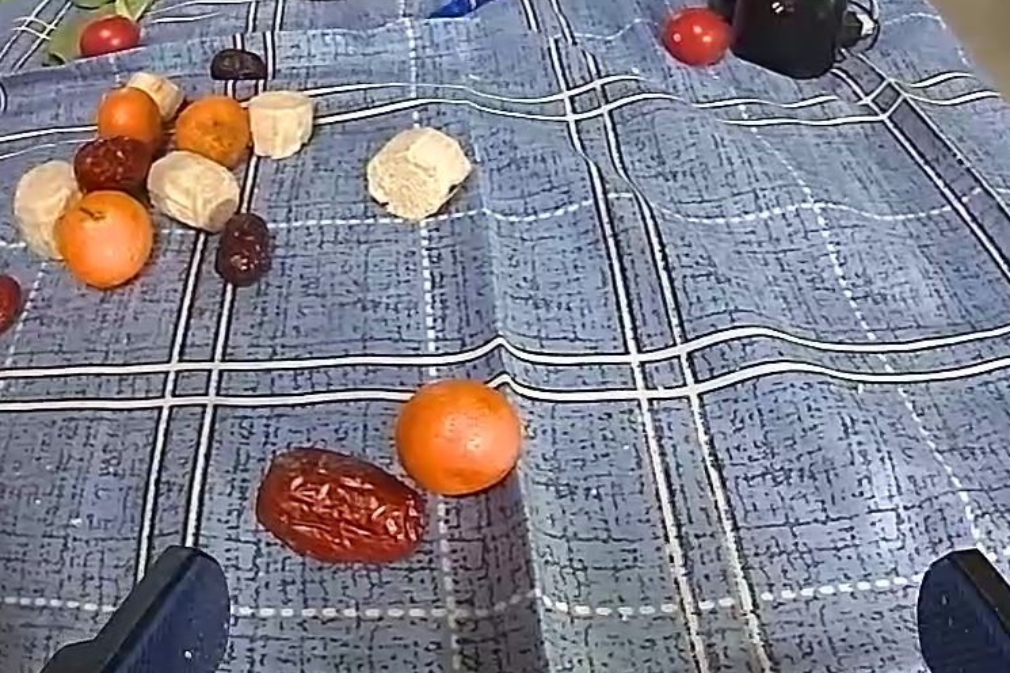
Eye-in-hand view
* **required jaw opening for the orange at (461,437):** 3 cm.
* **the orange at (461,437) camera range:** 21 cm.
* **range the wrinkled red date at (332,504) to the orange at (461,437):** 4 cm.
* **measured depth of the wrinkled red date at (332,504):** 20 cm.
